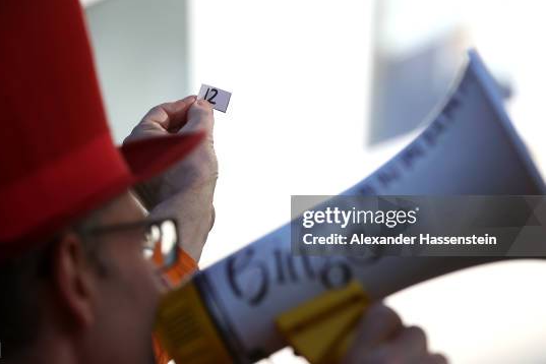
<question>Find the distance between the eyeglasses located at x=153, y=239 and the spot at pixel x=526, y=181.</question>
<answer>27.3 centimetres</answer>
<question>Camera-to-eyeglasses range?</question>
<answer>119.8 centimetres</answer>
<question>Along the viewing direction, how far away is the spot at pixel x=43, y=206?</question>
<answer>109.6 centimetres</answer>
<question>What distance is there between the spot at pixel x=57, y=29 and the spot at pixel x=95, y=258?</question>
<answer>16.1 centimetres</answer>
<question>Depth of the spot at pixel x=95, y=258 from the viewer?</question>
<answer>111.7 centimetres</answer>
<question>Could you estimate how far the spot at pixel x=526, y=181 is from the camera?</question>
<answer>114.4 centimetres</answer>
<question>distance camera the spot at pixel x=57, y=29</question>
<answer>113.3 centimetres</answer>
